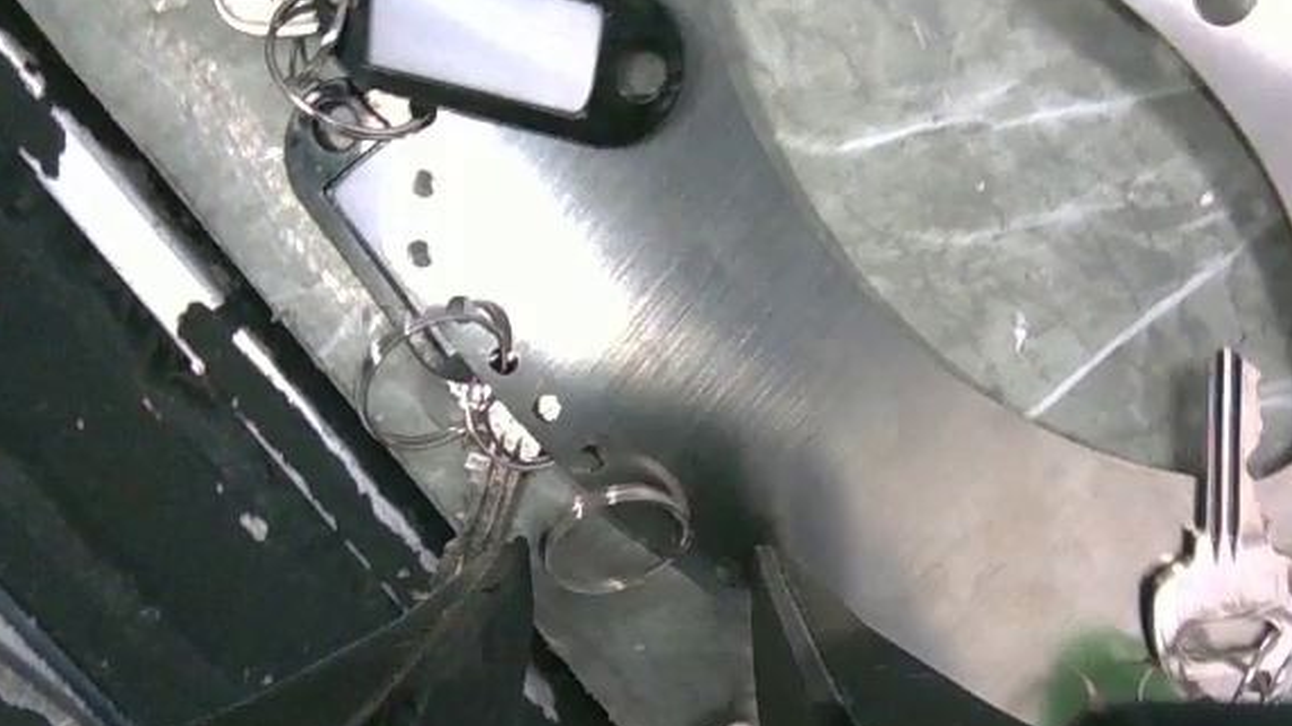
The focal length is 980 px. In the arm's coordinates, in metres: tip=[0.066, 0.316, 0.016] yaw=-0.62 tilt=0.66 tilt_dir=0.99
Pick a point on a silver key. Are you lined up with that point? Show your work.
Silver key: at (1232, 638)
Going straight down, the gripper lands at: (646, 551)
Offset right in the picture ≈ 0.094 m
Offset up in the picture ≈ -0.014 m
Picture right, in the arm's axes = (cos(yaw), sin(yaw)) = (cos(-0.62), sin(-0.62)) = (0.814, -0.581)
Picture up, in the arm's axes = (-sin(yaw), cos(yaw)) = (0.581, 0.814)
Move = offset right × picture right + offset up × picture up = 0.094 × (0.814, -0.581) + (-0.014) × (0.581, 0.814) = (0.068, -0.066) m
Goal = tip + move = (0.066, 0.316) + (0.068, -0.066) = (0.134, 0.250) m
Length of the move = √(0.068² + (-0.066)²) = 0.095 m
Lined up (within 0.02 m)? 0.095 ≥ 0.02, so no
